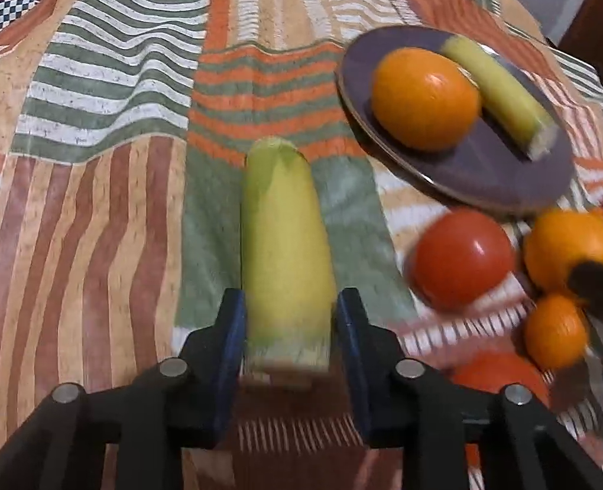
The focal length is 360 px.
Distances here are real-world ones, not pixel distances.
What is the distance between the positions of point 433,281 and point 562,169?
0.536 feet

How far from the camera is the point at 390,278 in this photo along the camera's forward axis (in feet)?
0.540

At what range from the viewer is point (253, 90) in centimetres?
22.5

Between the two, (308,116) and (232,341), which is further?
(308,116)

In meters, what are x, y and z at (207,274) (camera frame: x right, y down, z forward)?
(-0.038, 0.012, 0.142)

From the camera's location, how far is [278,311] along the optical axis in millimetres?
120

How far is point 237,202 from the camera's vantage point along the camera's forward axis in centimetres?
17.7

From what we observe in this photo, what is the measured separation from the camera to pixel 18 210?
0.154 m

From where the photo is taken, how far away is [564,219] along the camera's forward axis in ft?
0.507

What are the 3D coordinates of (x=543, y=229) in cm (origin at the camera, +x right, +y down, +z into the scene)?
(12.8, -0.5, 16.1)

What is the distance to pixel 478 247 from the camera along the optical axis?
0.456ft

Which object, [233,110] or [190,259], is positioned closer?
[190,259]

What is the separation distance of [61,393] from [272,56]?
25.2cm

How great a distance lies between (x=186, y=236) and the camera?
0.147m

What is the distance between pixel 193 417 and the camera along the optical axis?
69 mm

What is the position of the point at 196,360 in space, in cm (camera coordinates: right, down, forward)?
(-2.6, 3.0, 8.6)

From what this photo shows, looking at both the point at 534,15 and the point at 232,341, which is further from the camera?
the point at 534,15

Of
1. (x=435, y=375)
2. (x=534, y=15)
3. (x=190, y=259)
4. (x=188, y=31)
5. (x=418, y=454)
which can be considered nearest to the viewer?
(x=418, y=454)

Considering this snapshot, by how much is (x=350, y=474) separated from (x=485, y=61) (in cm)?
27.7

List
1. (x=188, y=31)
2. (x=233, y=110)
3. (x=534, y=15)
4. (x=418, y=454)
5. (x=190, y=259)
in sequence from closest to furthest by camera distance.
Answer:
(x=418, y=454), (x=190, y=259), (x=233, y=110), (x=188, y=31), (x=534, y=15)

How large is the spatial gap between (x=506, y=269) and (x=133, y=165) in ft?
0.596

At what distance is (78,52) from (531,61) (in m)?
0.421
